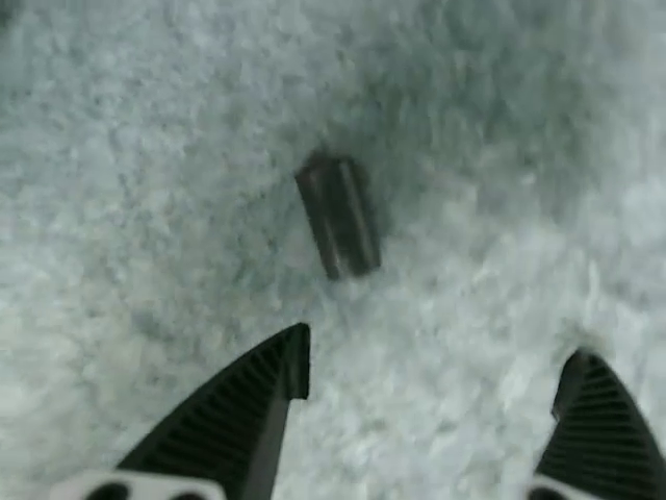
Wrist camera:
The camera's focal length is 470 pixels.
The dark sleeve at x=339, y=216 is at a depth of 141 millimetres.
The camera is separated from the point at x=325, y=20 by 139 millimetres.
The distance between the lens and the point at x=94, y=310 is 152 millimetres.
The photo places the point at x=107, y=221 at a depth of 146 millimetres.
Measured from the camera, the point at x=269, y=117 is 144 millimetres away.
